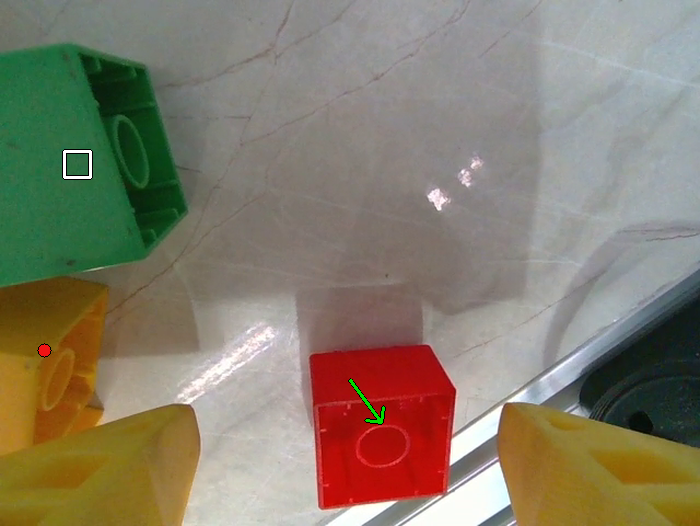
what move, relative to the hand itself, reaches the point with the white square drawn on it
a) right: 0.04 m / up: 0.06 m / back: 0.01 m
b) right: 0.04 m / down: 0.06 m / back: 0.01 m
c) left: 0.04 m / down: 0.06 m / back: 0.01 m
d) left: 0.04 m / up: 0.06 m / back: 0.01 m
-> d
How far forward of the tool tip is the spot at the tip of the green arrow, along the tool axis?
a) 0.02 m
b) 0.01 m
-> b
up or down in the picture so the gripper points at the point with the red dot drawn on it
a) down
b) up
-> b
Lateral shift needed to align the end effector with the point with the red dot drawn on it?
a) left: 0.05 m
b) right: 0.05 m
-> a
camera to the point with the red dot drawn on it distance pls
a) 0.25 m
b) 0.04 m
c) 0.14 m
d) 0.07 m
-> d
